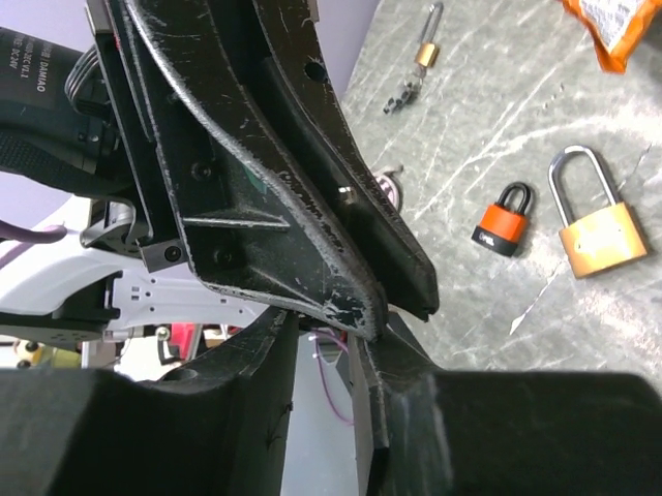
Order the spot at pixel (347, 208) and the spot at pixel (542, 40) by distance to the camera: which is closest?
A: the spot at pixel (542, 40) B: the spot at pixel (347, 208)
B: the spot at pixel (347, 208)
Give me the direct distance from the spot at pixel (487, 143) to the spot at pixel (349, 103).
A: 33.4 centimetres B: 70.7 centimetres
A: 33.4 centimetres
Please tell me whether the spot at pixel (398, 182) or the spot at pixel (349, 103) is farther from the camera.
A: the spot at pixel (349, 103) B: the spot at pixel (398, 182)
A: the spot at pixel (349, 103)
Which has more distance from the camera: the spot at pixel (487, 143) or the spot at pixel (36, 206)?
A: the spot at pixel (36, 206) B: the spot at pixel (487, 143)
A: the spot at pixel (36, 206)
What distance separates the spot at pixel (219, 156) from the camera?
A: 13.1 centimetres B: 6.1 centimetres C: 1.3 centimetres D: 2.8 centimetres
A: 13.1 centimetres
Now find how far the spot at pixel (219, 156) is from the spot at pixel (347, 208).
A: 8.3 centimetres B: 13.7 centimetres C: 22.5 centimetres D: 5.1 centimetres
D: 5.1 centimetres
